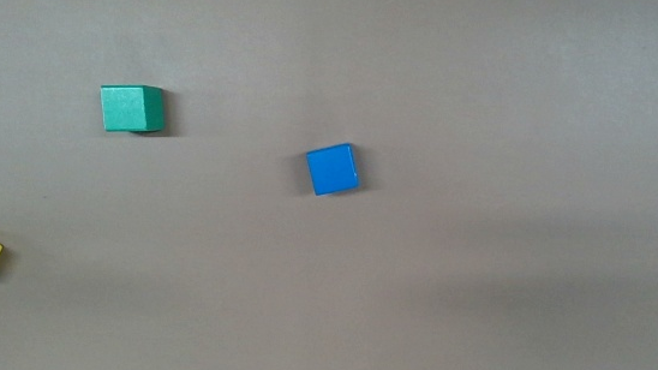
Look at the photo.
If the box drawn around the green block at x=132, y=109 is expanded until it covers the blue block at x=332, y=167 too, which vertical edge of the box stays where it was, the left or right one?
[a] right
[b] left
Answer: [b]
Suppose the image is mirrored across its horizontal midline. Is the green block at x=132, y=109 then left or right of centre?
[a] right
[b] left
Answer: [b]
